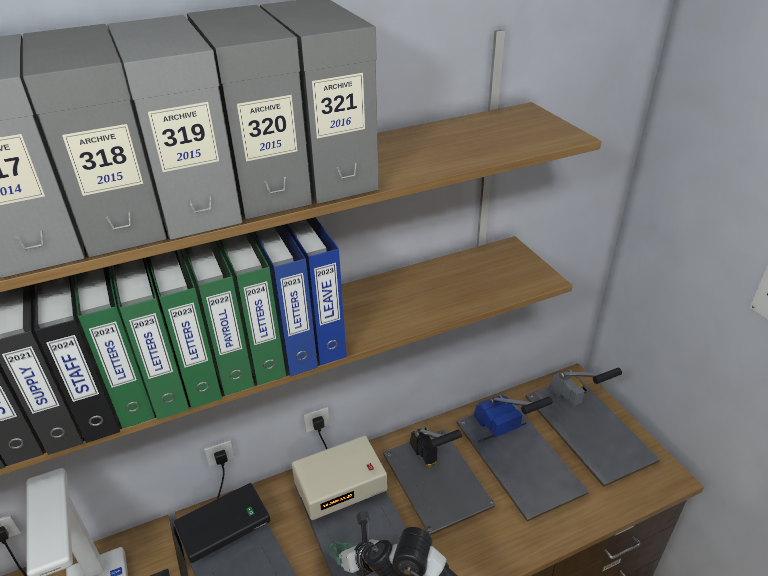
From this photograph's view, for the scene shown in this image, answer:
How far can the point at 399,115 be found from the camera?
159.5cm

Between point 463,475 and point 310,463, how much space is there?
0.513 meters

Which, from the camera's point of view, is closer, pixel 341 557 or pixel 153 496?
pixel 341 557

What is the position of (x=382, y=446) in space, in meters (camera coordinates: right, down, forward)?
(-0.005, 0.559, 2.236)

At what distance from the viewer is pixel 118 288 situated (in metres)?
1.283

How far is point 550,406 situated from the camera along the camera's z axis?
2.353 metres

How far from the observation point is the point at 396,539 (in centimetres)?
191.7

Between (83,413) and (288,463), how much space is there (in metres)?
0.949

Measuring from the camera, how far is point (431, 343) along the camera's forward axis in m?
2.118

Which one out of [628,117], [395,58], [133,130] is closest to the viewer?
[133,130]

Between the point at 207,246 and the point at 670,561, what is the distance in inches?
84.06

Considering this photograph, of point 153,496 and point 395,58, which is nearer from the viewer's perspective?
point 395,58

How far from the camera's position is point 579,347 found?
2.500m

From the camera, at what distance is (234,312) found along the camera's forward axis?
1341 mm

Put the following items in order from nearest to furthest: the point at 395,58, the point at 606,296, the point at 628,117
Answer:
the point at 395,58
the point at 628,117
the point at 606,296

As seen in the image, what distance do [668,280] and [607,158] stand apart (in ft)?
1.462

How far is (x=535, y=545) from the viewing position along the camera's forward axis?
1.925 meters

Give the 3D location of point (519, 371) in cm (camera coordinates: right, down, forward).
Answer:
(51.6, 31.8, 241.9)

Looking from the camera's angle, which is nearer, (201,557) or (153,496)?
(201,557)

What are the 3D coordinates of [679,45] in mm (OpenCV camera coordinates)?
(829, -681, 1781)

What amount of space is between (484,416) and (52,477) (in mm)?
1346

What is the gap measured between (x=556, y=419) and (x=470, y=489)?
452 millimetres

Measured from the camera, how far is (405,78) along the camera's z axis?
1.546 m
